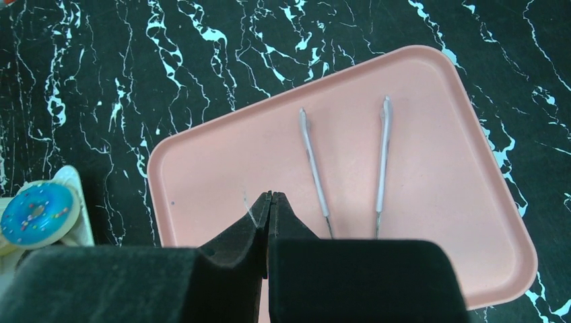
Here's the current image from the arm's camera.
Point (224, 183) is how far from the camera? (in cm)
29.0
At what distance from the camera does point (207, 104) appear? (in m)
0.310
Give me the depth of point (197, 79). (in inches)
12.5
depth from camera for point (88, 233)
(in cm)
31.3
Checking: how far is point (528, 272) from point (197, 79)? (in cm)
34.6
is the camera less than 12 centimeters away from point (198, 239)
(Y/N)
N
